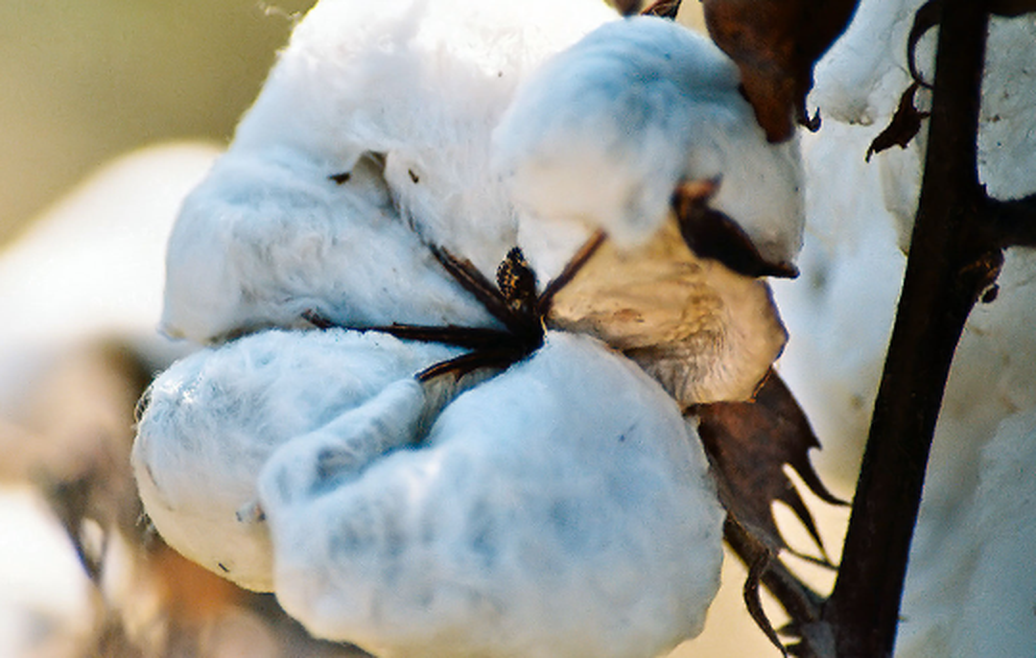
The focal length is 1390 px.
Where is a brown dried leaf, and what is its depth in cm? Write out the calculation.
Position in the image: (762, 461)
Edges: (745, 403), (793, 551)
Span in pixels = sqrt((793 - 745)^2 + (551 - 403)^2) = 156 px
Actual span ≈ 2.0 cm
Distance from the camera = focal length * actual span / span in pixels = 1390 * 2.0 / 156 = 17.8 cm
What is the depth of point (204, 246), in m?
0.159
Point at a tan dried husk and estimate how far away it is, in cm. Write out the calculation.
Position in the image: (676, 317)
Edges: (576, 277), (776, 357)
Span in pixels = sqrt((776 - 576)^2 + (357 - 277)^2) = 215 px
Actual span ≈ 2.2 cm
Distance from the camera = focal length * actual span / span in pixels = 1390 * 2.2 / 215 = 14.2 cm
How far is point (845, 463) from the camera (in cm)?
21.3
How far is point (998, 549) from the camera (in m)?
0.170
